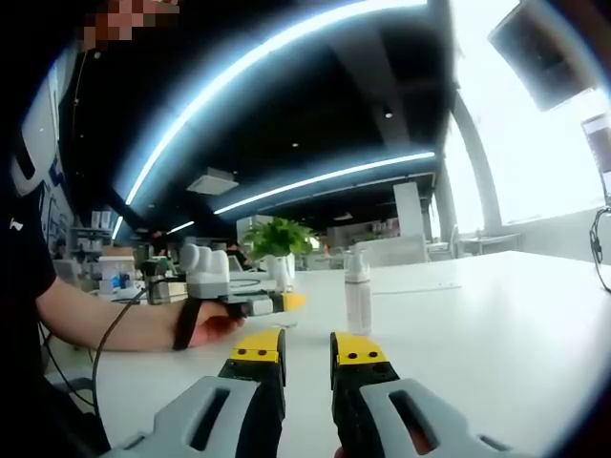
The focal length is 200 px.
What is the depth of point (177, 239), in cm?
480.6
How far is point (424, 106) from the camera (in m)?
2.157
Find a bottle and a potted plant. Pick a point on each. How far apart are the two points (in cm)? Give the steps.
Bottle: pixel (357, 279), depth: about 24.9 cm
Potted plant: pixel (281, 239), depth: about 93.4 cm
Gap in the image plane: about 21.4 cm
Depth gap = 93.4 - 24.9 = 68.5 cm
Distance = sqrt(gap in the image plane^2 + depth gap^2) = sqrt(21.4^2 + 68.5^2) = 71.8 cm
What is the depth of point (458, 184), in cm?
256.7
